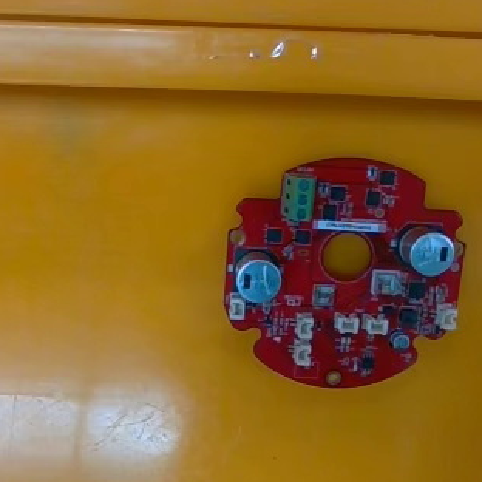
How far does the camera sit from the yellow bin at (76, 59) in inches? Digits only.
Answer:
5.9
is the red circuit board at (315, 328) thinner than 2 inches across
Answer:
No.
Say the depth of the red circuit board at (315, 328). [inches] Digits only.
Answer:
9.3
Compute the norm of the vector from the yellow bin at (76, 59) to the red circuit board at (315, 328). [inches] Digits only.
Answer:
5.3
